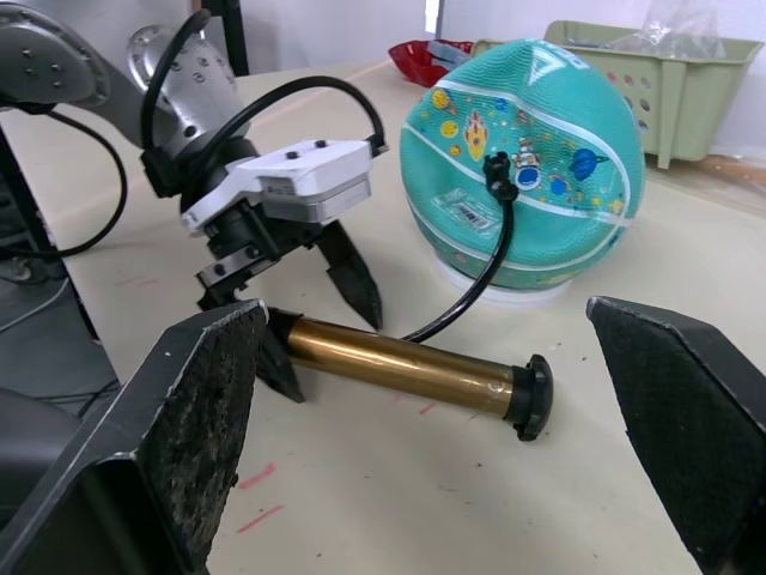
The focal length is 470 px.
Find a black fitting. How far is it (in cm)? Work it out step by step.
Pixel: (528, 413)
Edge pixels: (523, 441), (537, 355)
Apparent span = √((537 - 523)² + (441 - 355)²) = 87 px
Actual span ≈ 4.8 cm
Distance from the camera = focal length · actual span / apparent span = 470 · 4.8 / 87 = 25.9 cm
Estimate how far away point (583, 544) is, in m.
0.205
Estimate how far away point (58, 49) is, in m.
0.216
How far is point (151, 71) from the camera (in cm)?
23.3
